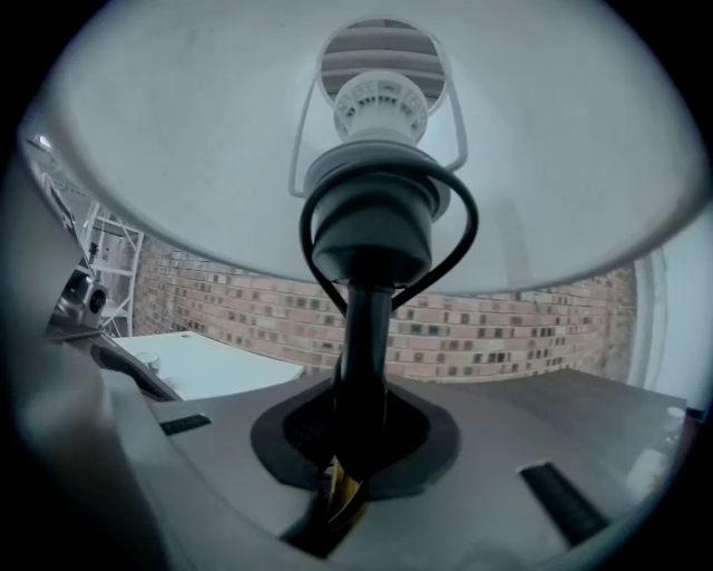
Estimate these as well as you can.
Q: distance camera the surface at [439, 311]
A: 671 millimeters, roughly.
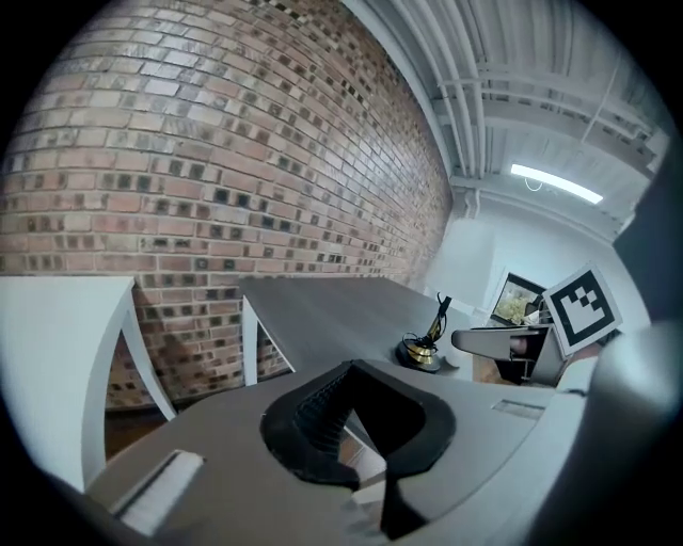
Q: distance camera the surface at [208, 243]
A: 446 millimeters, roughly.
